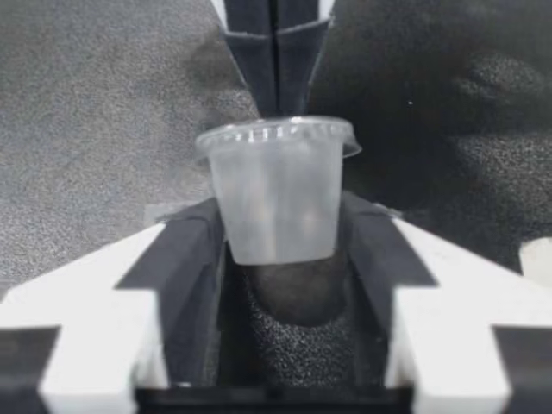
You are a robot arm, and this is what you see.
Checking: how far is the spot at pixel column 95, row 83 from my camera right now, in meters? 0.203 meters
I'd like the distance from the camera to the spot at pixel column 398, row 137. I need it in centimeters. 17.0 centimeters
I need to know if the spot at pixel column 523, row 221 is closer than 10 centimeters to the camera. no
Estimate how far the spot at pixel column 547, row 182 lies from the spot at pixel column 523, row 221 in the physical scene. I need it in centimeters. 1.4 centimeters
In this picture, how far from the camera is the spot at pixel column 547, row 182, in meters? 0.156 meters
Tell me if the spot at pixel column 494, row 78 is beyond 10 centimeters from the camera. yes
